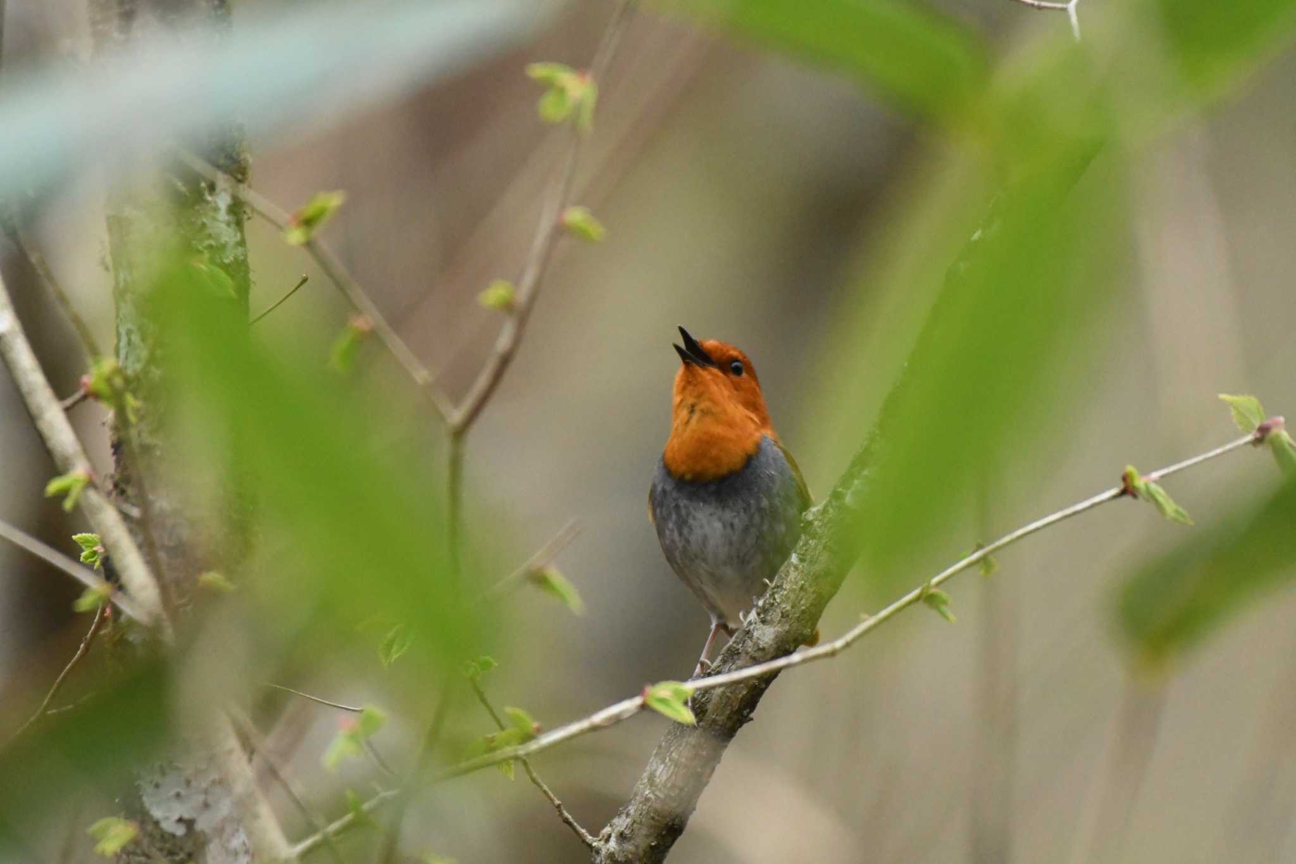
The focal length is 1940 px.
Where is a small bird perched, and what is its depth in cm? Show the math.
Pixel: (723, 486)
Endpoints: (705, 670), (716, 341)
Size in pixels = sqrt((716 - 705)^2 + (670 - 341)^2) = 329 px
True size ≈ 11.5 cm
Distance from the camera = focal length * true size / size in pixels = 1940 * 11.5 / 329 = 67.8 cm
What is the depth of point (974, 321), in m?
0.288
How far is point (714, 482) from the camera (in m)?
0.675
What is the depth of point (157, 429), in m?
0.427
